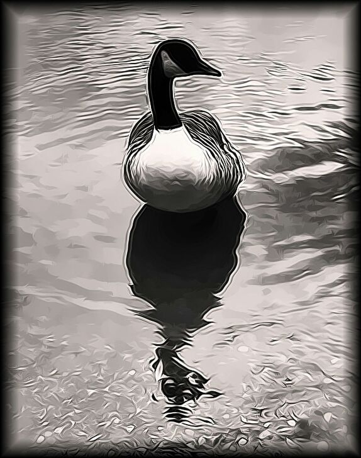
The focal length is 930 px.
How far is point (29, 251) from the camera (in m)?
2.14
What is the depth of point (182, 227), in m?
2.14
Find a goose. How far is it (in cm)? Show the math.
Pixel: (179, 140)
Edge pixels: (168, 39), (187, 211)
Apparent size = √((187 − 168)² + (211 − 39)²) = 173 px
True size ≈ 39.0 cm
Depth = focal length × true size ÷ apparent size = 930 × 39.0 ÷ 173 = 209.7 cm
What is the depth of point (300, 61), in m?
2.73
